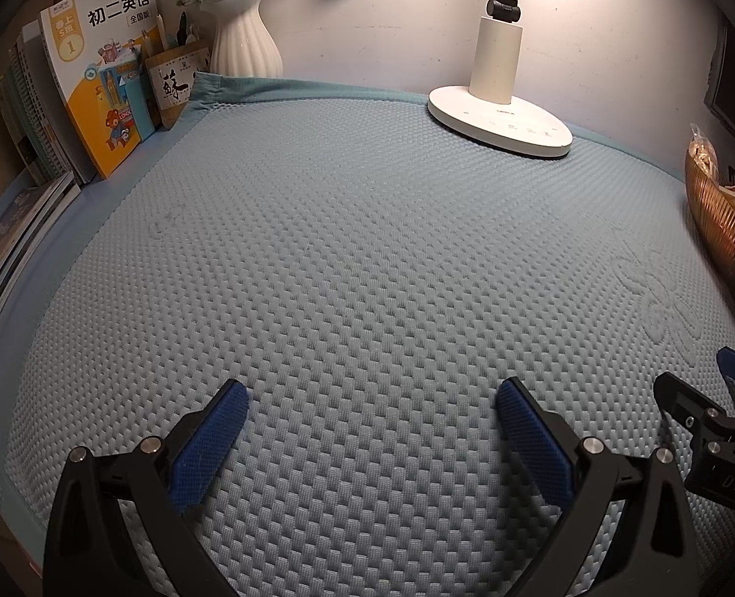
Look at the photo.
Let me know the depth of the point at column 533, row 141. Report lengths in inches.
Its depth is about 8 in.
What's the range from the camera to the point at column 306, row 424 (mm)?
102 mm, roughly.
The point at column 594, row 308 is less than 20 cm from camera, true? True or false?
true
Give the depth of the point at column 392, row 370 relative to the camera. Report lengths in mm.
114 mm or so.
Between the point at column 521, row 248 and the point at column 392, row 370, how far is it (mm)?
Somewhere around 100 mm.
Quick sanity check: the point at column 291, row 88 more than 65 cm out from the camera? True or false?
false
